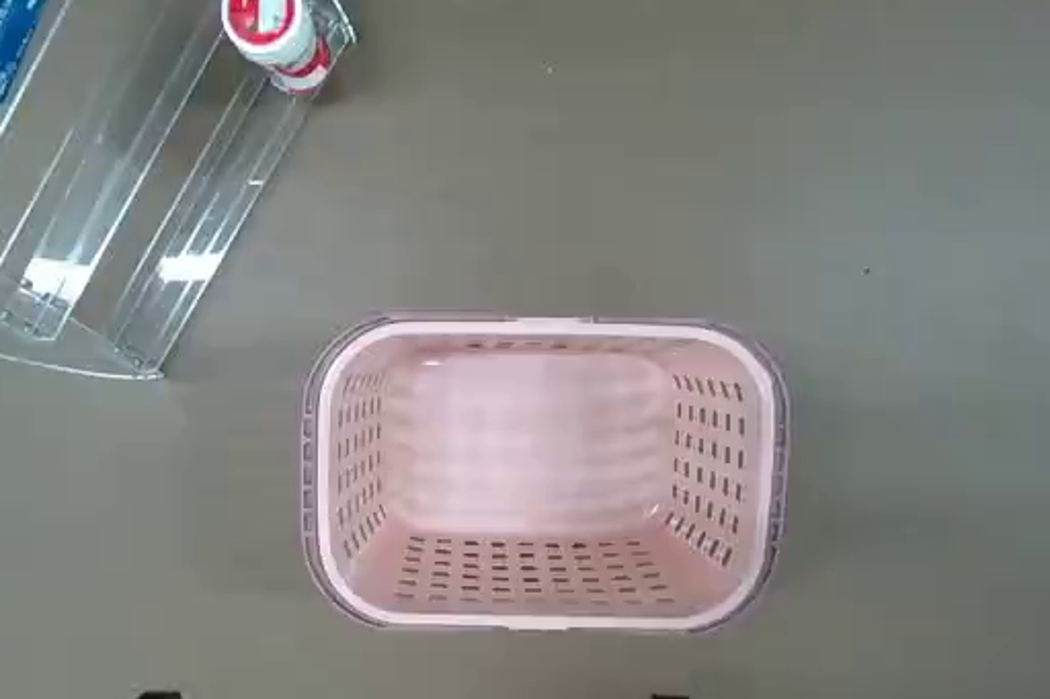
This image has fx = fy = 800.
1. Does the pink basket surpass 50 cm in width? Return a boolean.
False
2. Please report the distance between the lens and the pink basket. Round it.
67 cm
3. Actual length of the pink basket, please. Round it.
30 cm
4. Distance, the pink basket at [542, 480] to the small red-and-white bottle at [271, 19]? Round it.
39 cm
